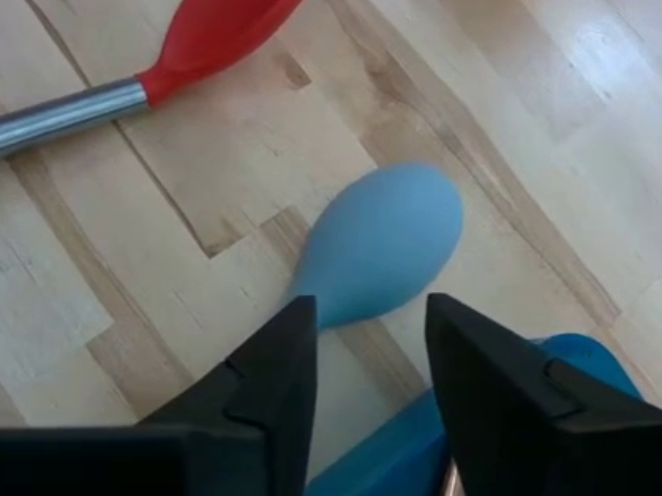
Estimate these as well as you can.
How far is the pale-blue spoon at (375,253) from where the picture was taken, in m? 0.219 m
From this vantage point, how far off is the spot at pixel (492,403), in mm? 76 mm
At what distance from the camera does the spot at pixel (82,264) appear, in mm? 205 mm
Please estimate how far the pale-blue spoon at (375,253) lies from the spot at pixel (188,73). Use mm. 109 mm
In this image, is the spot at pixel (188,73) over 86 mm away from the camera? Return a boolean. True
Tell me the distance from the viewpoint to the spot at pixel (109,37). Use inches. 9.0 in
